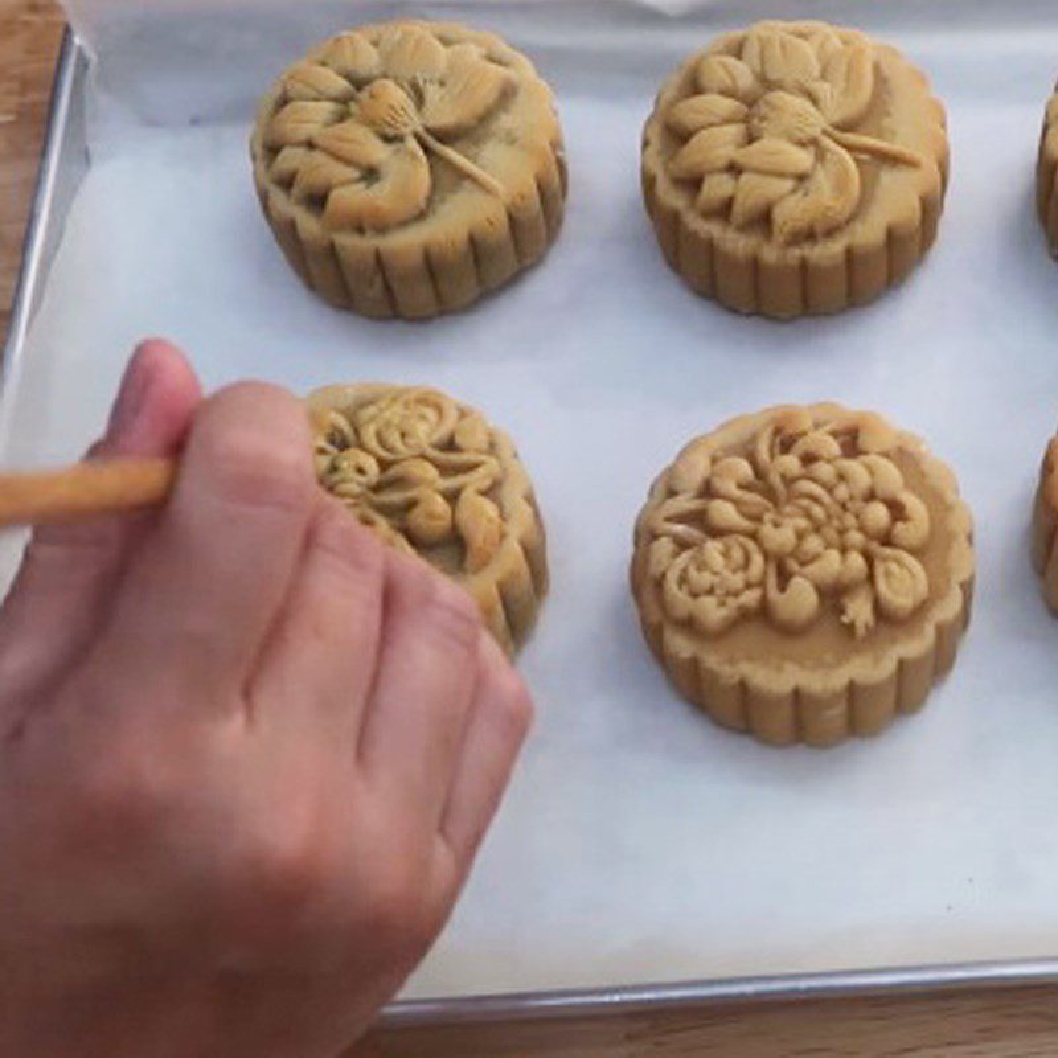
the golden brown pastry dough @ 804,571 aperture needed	6cm
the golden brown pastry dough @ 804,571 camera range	57cm
